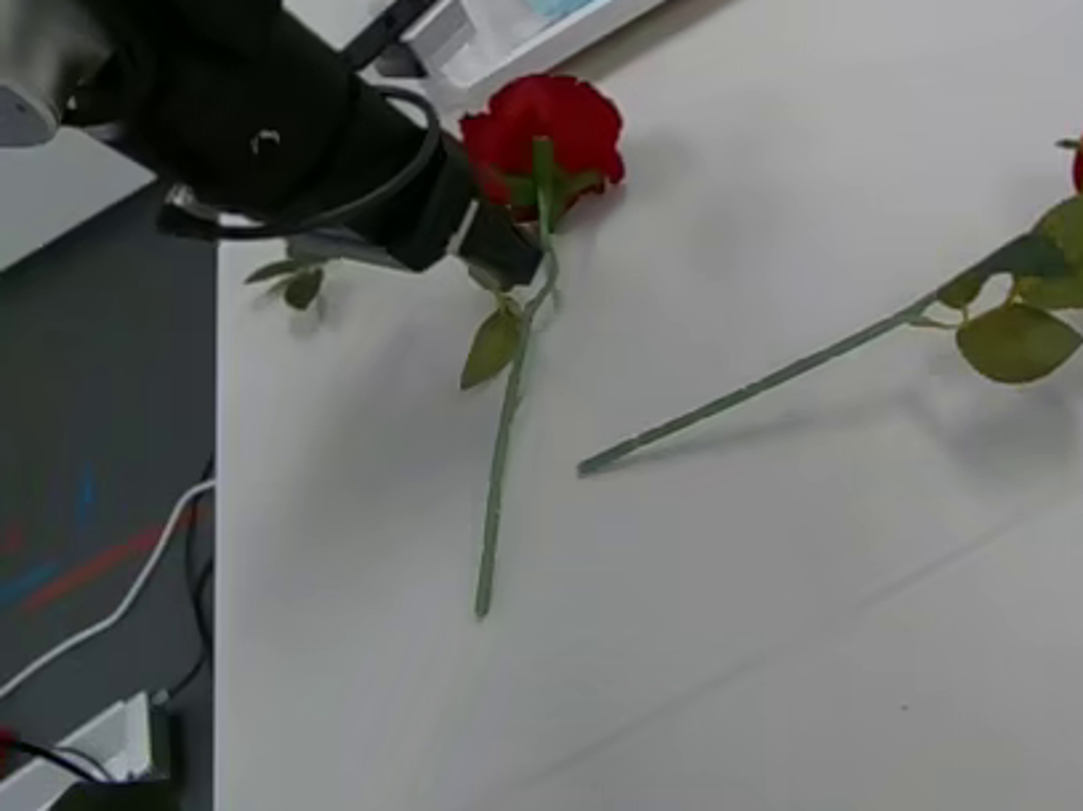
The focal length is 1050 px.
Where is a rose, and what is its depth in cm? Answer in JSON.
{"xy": [584, 134], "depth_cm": 59.4}
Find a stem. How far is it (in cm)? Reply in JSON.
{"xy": [916, 309], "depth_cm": 44.1}
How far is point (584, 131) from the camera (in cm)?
59.3
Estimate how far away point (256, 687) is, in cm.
48.9
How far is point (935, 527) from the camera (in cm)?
40.0
